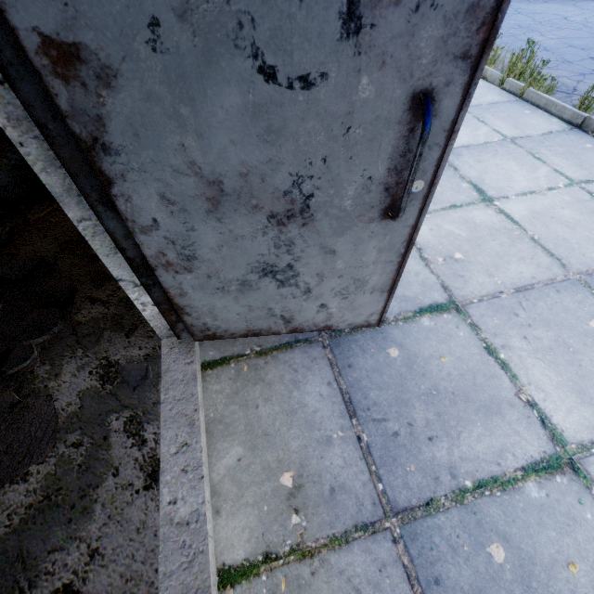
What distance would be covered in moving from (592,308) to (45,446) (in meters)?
3.43

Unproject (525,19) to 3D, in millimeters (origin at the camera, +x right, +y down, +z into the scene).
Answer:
(5642, -6832, 7324)

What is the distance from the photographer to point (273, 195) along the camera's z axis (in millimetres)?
1080

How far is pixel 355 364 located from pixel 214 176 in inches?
52.6

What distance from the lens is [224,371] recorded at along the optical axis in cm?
182

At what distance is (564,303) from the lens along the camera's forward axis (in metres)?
2.10

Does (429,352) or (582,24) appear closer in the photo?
(429,352)

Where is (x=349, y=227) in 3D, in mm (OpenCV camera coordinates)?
(217, -287, 1231)

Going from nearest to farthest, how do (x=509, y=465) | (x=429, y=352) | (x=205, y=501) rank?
(x=205, y=501), (x=509, y=465), (x=429, y=352)

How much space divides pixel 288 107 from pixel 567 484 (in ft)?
6.78

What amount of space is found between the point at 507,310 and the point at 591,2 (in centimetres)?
1281

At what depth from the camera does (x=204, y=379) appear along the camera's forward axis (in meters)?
1.79

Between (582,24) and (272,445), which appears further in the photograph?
(582,24)

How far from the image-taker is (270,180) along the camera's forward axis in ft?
3.39

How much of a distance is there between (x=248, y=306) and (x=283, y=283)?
262 mm

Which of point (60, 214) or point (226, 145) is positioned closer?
point (226, 145)

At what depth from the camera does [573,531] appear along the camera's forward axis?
134 cm

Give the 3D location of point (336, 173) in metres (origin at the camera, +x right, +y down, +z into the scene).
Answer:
(0.14, -0.43, 1.03)

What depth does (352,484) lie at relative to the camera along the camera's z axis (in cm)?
146

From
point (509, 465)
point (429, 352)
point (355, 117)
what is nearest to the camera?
point (355, 117)

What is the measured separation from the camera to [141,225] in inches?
44.6

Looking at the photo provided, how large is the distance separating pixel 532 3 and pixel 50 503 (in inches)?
561

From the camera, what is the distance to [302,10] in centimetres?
70
